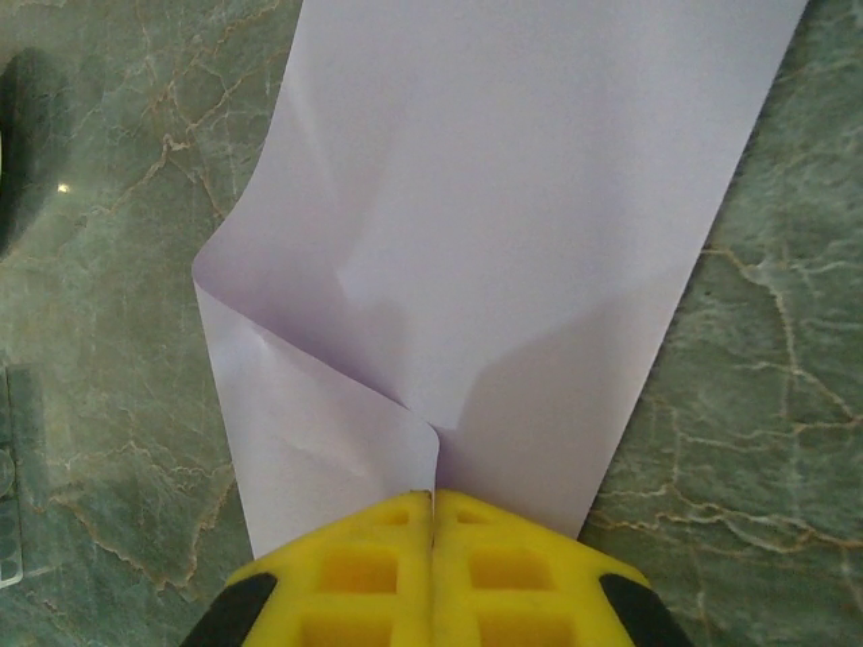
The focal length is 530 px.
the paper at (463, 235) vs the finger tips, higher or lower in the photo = higher
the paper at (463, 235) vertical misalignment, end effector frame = up: 4.5 centimeters
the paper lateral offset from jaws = right: 0.4 centimeters
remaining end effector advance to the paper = 2.1 centimeters
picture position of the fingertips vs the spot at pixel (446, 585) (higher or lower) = higher
